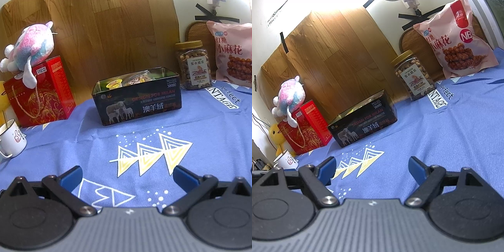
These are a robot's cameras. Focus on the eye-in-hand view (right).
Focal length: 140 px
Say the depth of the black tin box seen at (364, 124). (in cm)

40.8 cm

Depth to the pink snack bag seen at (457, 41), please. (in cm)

31.5 cm

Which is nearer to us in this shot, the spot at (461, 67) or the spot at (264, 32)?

the spot at (461, 67)

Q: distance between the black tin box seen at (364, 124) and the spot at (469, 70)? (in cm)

36.1 cm

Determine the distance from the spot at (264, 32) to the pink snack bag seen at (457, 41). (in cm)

87.9 cm

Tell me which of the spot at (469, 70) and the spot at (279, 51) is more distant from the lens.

the spot at (279, 51)

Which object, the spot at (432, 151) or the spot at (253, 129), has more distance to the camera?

the spot at (253, 129)

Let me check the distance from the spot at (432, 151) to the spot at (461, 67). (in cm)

31.6 cm

